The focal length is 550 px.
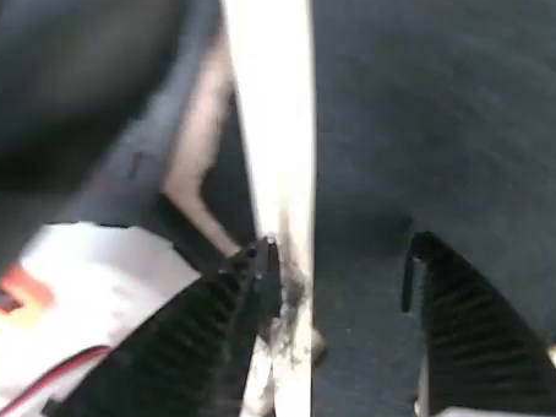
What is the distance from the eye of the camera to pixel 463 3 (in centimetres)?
9.1

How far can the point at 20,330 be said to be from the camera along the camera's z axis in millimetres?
143

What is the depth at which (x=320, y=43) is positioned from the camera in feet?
0.332

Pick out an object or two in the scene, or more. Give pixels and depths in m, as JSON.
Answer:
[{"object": "chopstick", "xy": [273, 129], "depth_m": 0.115}]

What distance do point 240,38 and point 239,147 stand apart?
0.082ft

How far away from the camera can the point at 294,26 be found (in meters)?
0.100

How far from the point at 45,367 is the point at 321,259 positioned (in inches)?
3.02

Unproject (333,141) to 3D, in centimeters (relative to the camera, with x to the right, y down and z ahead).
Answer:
(1.2, -1.4, 11.4)

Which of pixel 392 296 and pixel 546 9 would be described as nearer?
pixel 546 9

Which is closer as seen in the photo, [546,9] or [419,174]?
[546,9]

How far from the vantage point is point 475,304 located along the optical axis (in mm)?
102

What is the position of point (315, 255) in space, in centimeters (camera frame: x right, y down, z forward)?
(0.9, 1.2, 13.6)

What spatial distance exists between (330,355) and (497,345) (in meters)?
0.072

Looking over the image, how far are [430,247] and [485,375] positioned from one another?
1.43 inches

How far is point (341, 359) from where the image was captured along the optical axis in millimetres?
160

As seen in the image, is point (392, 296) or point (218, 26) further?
point (392, 296)

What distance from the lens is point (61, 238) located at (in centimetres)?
13.7

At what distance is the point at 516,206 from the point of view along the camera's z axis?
0.377 ft
